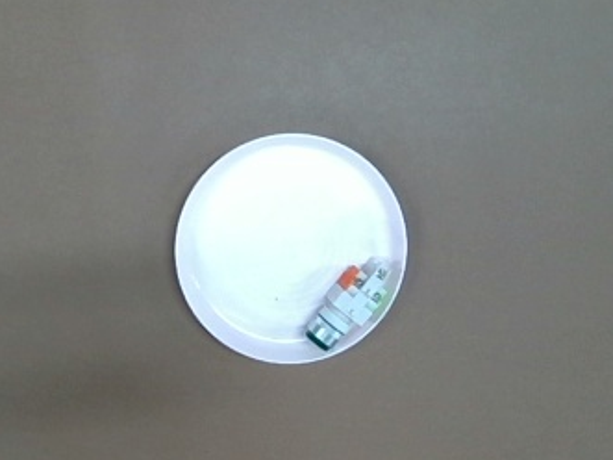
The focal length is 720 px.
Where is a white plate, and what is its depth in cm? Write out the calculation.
Pixel: (287, 210)
Edges: (176, 248), (406, 248)
Apparent size = 406 - 176 = 230 px
Actual size ≈ 18.3 cm
Depth = focal length * actual size / apparent size = 720 * 18.3 / 230 = 57.3 cm
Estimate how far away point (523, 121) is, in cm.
56.7
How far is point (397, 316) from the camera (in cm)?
59.5
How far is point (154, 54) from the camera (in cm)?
56.5
